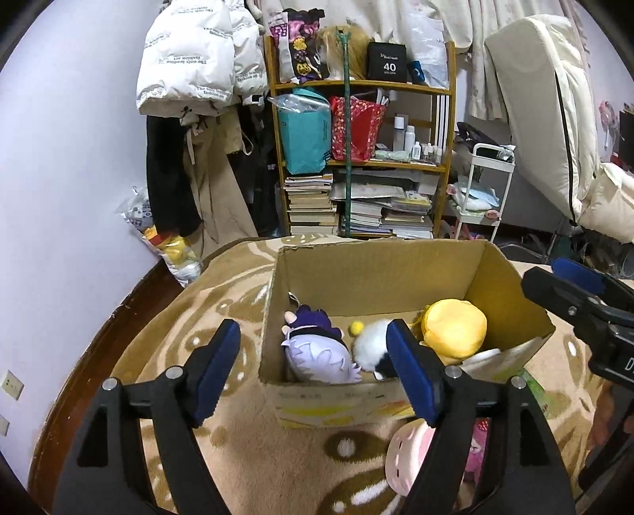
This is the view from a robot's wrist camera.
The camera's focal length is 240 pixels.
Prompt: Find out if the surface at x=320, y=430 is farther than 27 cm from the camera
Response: No

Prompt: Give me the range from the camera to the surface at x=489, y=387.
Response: Approximately 6.1 cm.

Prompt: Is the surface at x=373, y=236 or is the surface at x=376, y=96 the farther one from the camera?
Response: The surface at x=373, y=236 is the more distant one.

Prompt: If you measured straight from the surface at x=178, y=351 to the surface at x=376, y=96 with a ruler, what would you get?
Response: They're about 93.9 cm apart.

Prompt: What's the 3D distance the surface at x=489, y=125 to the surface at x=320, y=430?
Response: The distance is about 132.6 cm.

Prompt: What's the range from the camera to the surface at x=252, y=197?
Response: Around 101.2 cm.

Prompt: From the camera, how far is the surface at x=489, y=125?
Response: The camera is 81.7 cm from the surface at x=489, y=125.

